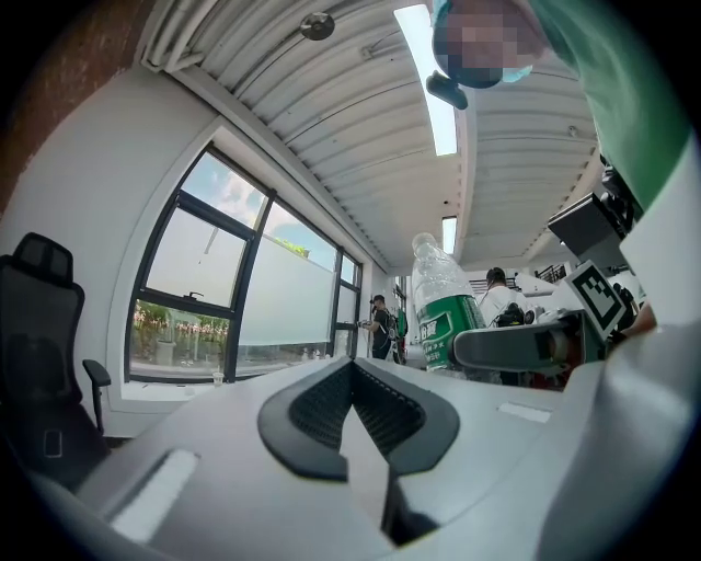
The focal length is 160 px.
Q: Estimate how far from the lens the spot at x=374, y=159 is. Roughly is fine.
A: 1.6 metres
Q: Estimate how far from the lens the spot at x=337, y=339 is. Roughly is fine.
A: 3.0 metres
Q: Estimate how far from the lens the spot at x=395, y=203 is. Roughly is fine.
A: 2.3 metres
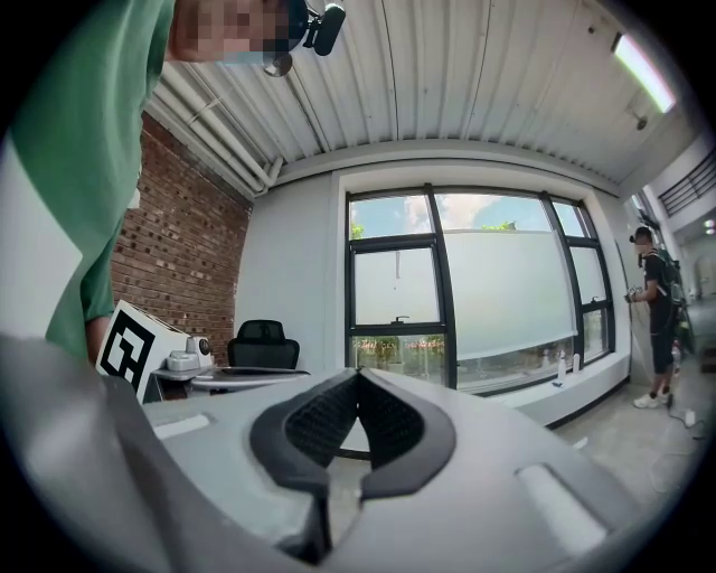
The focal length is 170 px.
Q: Estimate how far from the lens the spot at x=216, y=298 is. Roughly is fine.
A: 1.3 metres
Q: Estimate how far from the lens the spot at x=345, y=178 is. Roughly is fine.
A: 1.6 metres
Q: Estimate how far from the lens the spot at x=271, y=139 is. Roughly is fine.
A: 1.3 metres
